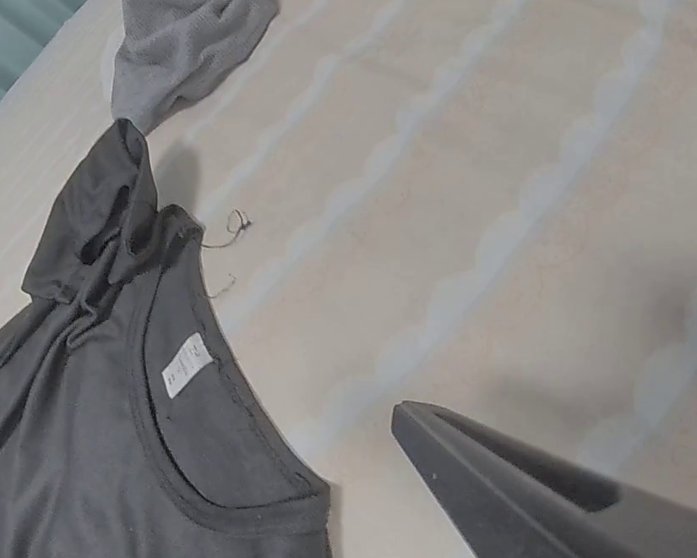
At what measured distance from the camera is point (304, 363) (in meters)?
0.198

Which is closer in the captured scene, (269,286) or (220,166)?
(269,286)

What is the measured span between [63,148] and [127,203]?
30.9cm

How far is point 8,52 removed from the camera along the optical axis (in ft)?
3.410

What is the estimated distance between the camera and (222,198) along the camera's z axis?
0.264 metres

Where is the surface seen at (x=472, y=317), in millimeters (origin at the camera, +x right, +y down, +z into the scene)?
(47, 15, 175)

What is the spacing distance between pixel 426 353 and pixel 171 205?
0.186 meters

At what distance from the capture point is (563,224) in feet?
0.563

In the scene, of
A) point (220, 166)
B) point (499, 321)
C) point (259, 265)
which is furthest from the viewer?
point (220, 166)

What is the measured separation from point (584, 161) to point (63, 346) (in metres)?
0.318

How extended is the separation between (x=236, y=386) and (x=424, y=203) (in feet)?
0.395

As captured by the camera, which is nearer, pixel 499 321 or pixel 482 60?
pixel 499 321

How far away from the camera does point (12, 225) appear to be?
42.1 centimetres

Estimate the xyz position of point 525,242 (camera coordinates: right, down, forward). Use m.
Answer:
(0.070, -0.012, 0.176)

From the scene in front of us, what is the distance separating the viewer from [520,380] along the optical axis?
16.0 centimetres

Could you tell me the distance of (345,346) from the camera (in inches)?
7.62

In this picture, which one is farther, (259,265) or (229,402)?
(259,265)

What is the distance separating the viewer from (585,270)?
0.533 feet

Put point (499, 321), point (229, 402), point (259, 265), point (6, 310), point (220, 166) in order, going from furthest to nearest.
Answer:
point (6, 310)
point (220, 166)
point (259, 265)
point (229, 402)
point (499, 321)

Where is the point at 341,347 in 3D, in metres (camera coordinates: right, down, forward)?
(-0.002, 0.029, 0.194)

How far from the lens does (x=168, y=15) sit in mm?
291

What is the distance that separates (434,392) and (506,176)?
9.2 centimetres

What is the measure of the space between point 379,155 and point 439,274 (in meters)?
0.072
